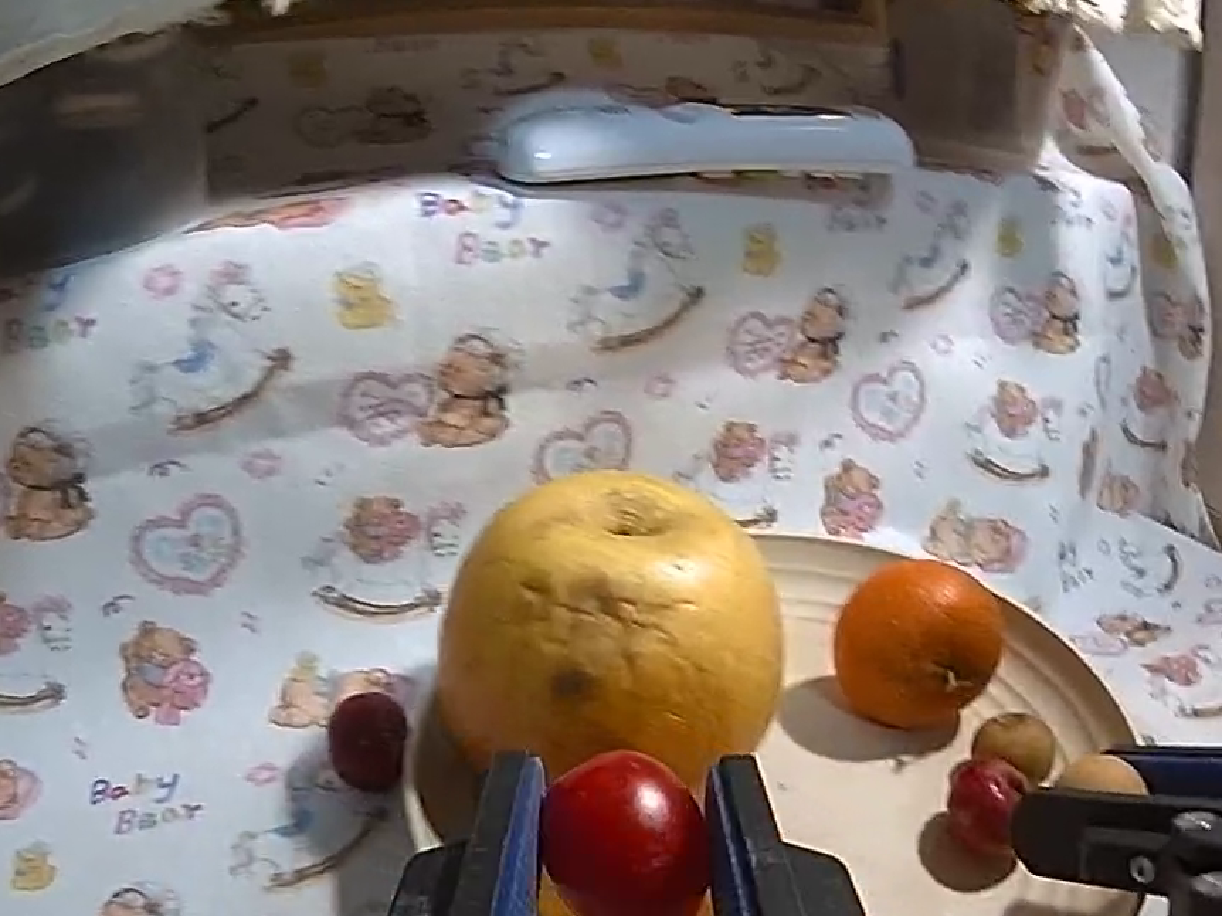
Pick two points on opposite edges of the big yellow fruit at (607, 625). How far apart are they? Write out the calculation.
Real span ≈ 7.9 cm
Endpoints: (446, 611), (781, 641)
Span in the image = √((781 - 446)² + (641 - 611)²) = 336 px
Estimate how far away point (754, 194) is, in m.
0.267
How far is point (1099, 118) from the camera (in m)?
0.347
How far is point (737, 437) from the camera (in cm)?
31.5
